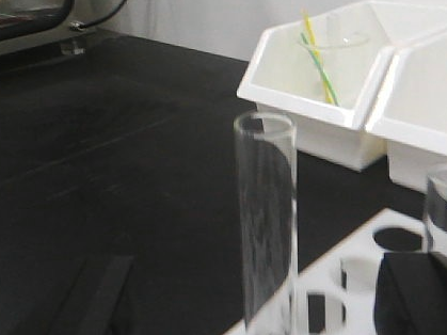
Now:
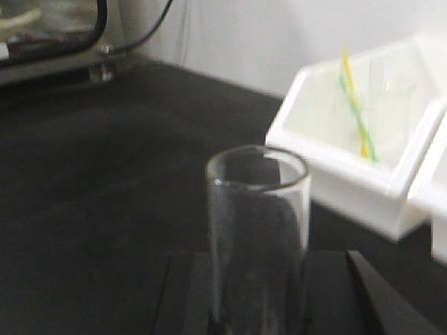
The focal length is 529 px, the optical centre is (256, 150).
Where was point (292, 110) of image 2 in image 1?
[259, 66]
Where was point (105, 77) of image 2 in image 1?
[76, 51]
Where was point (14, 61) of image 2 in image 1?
out of view
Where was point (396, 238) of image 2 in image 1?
[359, 168]
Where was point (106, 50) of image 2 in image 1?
[76, 26]
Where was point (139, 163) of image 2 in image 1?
[120, 127]
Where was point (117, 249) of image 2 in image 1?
[110, 198]
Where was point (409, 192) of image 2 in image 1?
[366, 127]
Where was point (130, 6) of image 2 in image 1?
out of view
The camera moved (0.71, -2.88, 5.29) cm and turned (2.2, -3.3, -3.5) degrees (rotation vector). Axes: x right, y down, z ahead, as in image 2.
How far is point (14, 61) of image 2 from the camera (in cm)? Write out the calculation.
Match in image 1: out of view, so can't triangulate
Depth ~ 83.0 cm
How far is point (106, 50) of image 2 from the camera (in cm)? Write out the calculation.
Match in image 1: (76, 26)
Lens distortion: small
Without the rotation = (76, 26) rotated by (-2.2, 3.3, 3.5) degrees = (118, 40)
Shift in x = 118 - 106 = 12 px
Pixels from centre = 118 - 256 = -138 px
Depth = (focal length * move right - pixels from centre * move ahead) / shift = (529 * 0.71 - (-138) * 5.29) / 12 = (375.59 - (-730.02)) / 12 = 1105.61 / 12 = 92.1 cm
